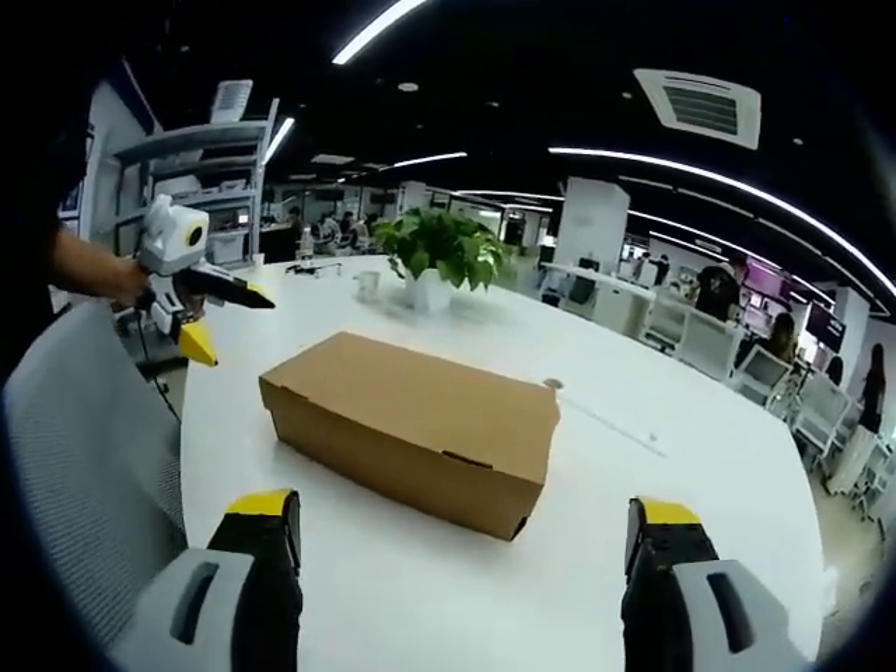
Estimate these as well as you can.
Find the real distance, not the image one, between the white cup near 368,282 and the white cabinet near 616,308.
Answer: About 279.3 cm.
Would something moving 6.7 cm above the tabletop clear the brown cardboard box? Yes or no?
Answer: No.
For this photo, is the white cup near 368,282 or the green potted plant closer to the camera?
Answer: The green potted plant.
